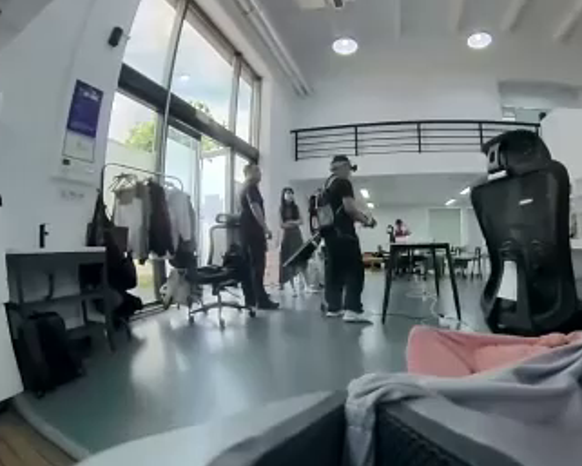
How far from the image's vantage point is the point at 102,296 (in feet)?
6.638

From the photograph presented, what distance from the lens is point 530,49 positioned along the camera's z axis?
14.242 ft

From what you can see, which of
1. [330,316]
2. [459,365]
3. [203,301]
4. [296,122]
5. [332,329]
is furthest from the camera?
[296,122]

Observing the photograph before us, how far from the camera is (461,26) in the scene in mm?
4657

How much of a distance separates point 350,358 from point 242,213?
2.140 meters

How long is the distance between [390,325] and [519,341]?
2.074m

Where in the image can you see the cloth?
(497,378)

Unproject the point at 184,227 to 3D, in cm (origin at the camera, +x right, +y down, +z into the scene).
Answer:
(-117.3, -6.6, 298.9)

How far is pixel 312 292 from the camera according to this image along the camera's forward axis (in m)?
4.266

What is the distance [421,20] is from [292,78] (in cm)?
324.7

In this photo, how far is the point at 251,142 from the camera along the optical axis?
19.095ft

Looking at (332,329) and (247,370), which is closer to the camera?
(247,370)

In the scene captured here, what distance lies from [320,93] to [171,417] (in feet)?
23.047

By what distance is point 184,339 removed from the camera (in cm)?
225.4

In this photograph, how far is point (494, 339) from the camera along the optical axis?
0.412 metres

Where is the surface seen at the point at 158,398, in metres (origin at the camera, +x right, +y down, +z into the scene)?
(-0.754, 0.869, 1.309)

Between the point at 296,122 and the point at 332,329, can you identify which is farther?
the point at 296,122

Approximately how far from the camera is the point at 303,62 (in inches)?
251.79
